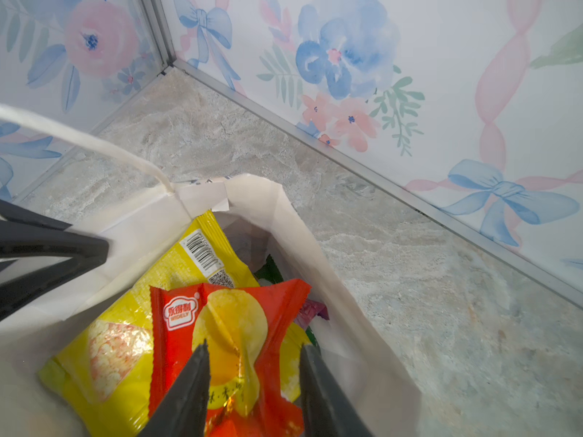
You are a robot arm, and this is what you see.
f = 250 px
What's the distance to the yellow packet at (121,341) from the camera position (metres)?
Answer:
Looks like 0.143m.
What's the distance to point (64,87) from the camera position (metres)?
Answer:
Looks like 0.401m.
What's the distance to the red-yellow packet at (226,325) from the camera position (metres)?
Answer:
Looks like 0.128m.
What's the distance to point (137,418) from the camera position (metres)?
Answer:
Looks like 0.132m.
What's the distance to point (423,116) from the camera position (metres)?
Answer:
Looks like 0.384m.
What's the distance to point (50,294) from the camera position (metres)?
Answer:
Looks like 0.123m.
